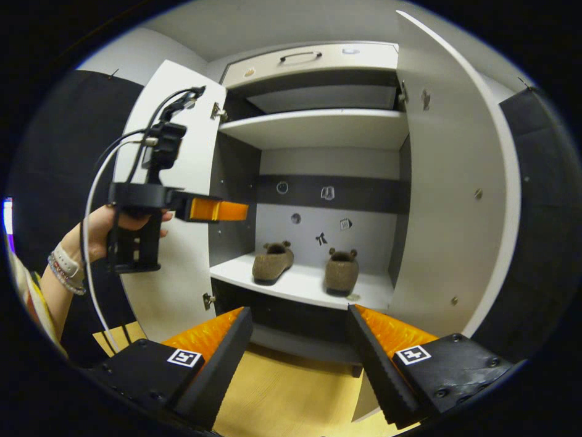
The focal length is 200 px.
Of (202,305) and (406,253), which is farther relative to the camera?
(202,305)

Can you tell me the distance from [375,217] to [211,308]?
59.1cm

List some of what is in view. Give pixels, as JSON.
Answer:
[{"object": "floor", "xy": [283, 397]}, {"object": "doors", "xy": [450, 199]}]

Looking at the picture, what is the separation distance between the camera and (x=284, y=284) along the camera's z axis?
456mm

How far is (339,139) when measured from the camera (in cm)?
54.2

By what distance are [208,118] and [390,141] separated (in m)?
0.515

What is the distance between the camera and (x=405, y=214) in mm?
440

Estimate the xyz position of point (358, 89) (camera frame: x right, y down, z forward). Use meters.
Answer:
(0.196, -0.441, 0.443)

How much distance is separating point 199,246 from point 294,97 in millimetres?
604

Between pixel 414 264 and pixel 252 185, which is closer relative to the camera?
pixel 414 264

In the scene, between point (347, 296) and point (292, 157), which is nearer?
point (347, 296)

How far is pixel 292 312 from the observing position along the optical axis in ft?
1.962

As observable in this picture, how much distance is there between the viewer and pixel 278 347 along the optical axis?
410mm

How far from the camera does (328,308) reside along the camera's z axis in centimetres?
63.1

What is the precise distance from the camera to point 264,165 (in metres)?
0.717

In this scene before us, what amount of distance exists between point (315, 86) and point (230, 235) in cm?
58.7

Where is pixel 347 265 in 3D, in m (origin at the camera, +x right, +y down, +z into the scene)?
(0.118, 0.112, 0.392)

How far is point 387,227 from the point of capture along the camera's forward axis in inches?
22.53
